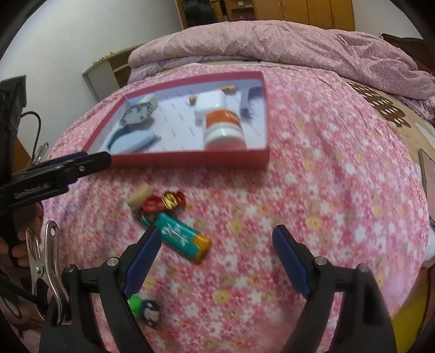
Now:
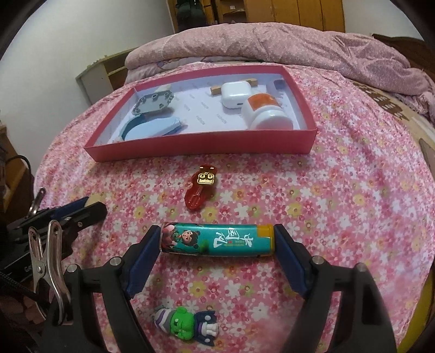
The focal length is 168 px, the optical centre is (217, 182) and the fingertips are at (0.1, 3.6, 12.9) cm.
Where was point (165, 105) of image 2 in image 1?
[146, 117]
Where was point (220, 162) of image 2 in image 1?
[179, 175]
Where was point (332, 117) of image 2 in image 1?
[307, 127]
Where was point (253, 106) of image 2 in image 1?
[207, 124]
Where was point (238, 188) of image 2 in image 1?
[189, 202]
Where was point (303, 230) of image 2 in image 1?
[240, 248]
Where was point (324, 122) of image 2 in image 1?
[295, 133]
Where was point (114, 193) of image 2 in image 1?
[100, 197]
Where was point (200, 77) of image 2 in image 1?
[183, 85]
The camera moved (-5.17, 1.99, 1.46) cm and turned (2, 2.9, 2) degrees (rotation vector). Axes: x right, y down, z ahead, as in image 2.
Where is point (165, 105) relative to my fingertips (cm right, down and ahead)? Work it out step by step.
Same point in image 1: (146, 117)
Lens distortion: too large to triangulate
Estimated depth ≈ 20.5 cm
Right of the camera ≈ -7.1 cm
Down from the camera ≈ -10.6 cm
From the fingertips = (right, down, depth) - fingertips = (-7.1, -10.6, 20.5) - (0.1, 3.6, 12.9) = (-7.2, -14.2, 7.6) cm
Would the fingertips close on that exact spot? no
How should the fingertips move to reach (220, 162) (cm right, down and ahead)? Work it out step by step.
Same point in image 1: (179, 175)
Lens distortion: small
Without the rotation = (179, 175) rotated by (-2, -2.9, -2) degrees = (170, 182)
Shift in x = 170 - 220 = -50 px
Pixels from centre = 170 - 217 = -47 px
Depth = (focal length · move right - pixels from centre · move ahead) / shift = (168 · (-5.17) - (-47) · 1.46) / (-50) = (-868.56 - (-68.62)) / (-50) = -799.94 / (-50) = 16.0 cm
Right of the camera = (x - centre x) · depth / focal length = (220 - 217) · 16.0 / 168 = 0.3 cm
Down from the camera = (y - centre y) · depth / focal length = (162 - 182) · 16.0 / 168 = -1.9 cm
From the fingertips = (right, down, depth) - fingertips = (0.3, -1.9, 16.0) - (0.1, 3.6, 12.9) = (0.2, -5.5, 3.1) cm
Would the fingertips close on that exact spot? no
